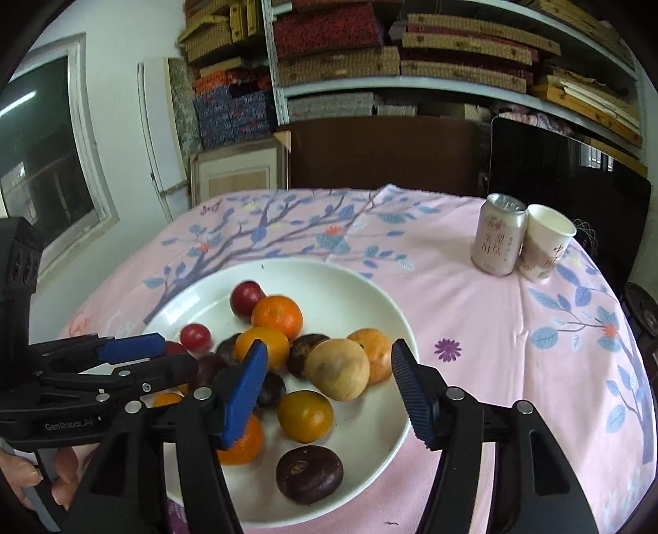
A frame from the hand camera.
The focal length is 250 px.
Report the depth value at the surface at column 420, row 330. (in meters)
0.227 m
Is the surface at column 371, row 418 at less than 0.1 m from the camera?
nope
